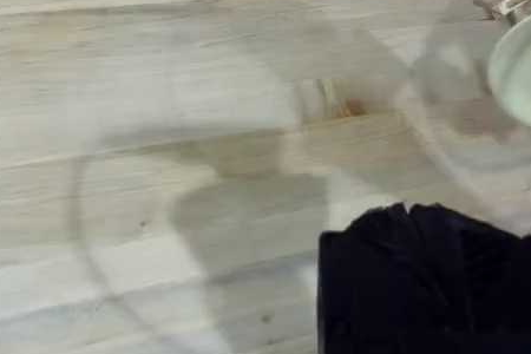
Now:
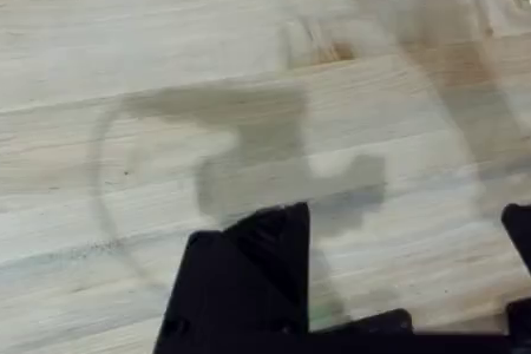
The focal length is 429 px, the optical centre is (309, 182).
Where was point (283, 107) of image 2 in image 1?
[297, 160]
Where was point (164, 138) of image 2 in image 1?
[182, 190]
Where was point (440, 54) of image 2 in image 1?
[445, 111]
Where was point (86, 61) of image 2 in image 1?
[109, 115]
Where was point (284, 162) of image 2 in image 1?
[298, 213]
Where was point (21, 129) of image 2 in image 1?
[41, 180]
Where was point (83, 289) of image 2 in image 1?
[93, 343]
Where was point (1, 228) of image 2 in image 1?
[14, 280]
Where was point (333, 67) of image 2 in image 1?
[345, 123]
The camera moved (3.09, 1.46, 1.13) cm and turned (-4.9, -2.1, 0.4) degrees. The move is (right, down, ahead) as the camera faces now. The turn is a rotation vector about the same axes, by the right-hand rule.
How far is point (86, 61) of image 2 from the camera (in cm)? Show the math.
In image 1: (109, 115)
Lens distortion: small
Corrected for the turn = (109, 115) rotated by (4.9, 2.1, -0.4) degrees = (124, 80)
Disparity in x = 124 - 86 = 38 px
Pixels from centre = 124 - 309 = -185 px
Depth = (focal length × move right - pixels from centre × move ahead) / disparity = (429 × 3.09 - (-185) × 1.13) / 38 = (1325.61 - (-209.05)) / 38 = 1534.66 / 38 = 40.4 cm
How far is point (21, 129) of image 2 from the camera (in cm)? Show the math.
In image 1: (41, 180)
Lens distortion: small
Corrected for the turn = (41, 180) rotated by (4.9, 2.1, -0.4) degrees = (61, 145)
Disparity in x = 61 - 21 = 40 px
Pixels from centre = 61 - 309 = -248 px
Depth = (focal length × move right - pixels from centre × move ahead) / disparity = (429 × 3.09 - (-248) × 1.13) / 40 = (1325.61 - (-280.24)) / 40 = 1605.85 / 40 = 40.1 cm
